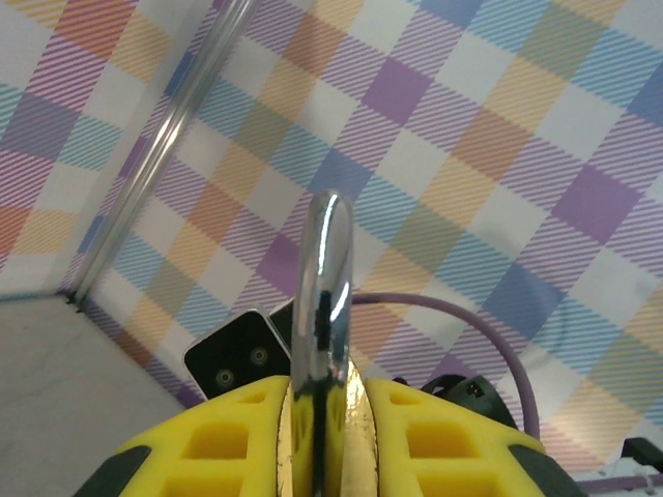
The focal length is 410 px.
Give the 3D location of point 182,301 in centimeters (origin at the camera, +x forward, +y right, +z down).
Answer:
(79.0, -27.8, 10.1)

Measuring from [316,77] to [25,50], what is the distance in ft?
1.39

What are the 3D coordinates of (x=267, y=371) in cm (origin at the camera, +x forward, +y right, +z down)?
(18.7, -2.7, 5.6)

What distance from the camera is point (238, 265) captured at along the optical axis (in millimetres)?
758

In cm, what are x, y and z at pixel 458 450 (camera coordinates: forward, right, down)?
(7.2, 2.4, 3.6)

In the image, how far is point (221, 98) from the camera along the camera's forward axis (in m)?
0.77

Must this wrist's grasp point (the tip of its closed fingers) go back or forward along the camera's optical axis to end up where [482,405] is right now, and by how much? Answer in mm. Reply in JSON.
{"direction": "forward", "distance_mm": 149}

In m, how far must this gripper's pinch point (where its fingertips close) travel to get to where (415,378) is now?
0.62

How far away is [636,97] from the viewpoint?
57.8 cm

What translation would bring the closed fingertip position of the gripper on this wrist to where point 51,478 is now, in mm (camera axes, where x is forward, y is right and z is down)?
(376, -320, 231)

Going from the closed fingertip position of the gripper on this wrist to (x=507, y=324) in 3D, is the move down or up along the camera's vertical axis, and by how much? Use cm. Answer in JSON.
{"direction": "down", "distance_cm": 8.1}

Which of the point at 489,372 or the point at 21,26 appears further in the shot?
the point at 489,372

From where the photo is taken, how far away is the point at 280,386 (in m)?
0.09

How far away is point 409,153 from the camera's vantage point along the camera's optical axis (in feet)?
2.20

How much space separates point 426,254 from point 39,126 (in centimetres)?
61.3

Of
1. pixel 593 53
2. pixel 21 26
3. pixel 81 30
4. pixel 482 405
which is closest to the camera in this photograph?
pixel 482 405

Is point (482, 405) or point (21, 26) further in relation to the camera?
point (21, 26)

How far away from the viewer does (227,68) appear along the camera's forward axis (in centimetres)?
76.6

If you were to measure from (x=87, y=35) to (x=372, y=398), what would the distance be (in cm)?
67.9

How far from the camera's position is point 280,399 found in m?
0.08

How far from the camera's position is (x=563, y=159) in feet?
1.99

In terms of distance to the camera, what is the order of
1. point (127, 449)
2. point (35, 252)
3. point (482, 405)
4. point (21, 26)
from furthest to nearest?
point (35, 252), point (21, 26), point (482, 405), point (127, 449)

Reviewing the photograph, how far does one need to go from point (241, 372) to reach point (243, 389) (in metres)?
0.11

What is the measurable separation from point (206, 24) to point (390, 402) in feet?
2.67

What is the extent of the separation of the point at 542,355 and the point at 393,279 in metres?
0.25

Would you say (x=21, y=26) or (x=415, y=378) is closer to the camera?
(x=21, y=26)

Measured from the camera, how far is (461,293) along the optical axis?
649mm
